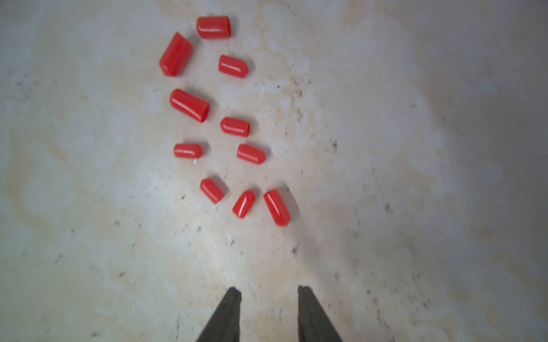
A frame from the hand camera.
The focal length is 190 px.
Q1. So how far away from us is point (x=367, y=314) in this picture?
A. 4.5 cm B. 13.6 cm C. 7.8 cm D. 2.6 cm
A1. B. 13.6 cm

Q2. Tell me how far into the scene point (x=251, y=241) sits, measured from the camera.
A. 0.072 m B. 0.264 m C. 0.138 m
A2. C. 0.138 m

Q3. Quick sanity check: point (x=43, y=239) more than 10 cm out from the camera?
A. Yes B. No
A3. A. Yes

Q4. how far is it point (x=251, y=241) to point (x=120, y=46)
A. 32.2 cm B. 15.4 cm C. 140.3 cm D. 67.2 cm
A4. B. 15.4 cm

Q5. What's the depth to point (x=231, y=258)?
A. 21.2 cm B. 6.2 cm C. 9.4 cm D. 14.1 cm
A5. D. 14.1 cm

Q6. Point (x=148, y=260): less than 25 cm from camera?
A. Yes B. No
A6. A. Yes

